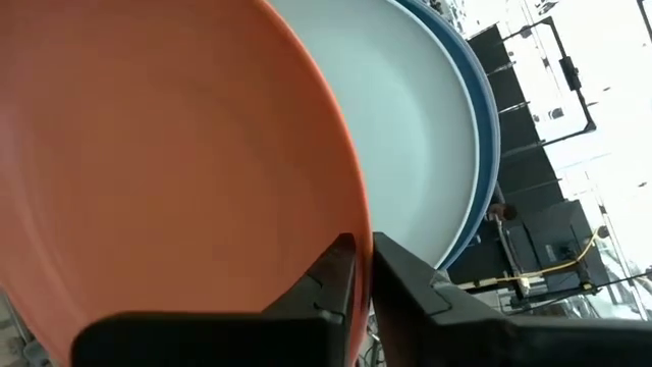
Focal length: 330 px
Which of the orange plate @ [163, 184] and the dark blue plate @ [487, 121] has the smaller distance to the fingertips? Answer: orange plate
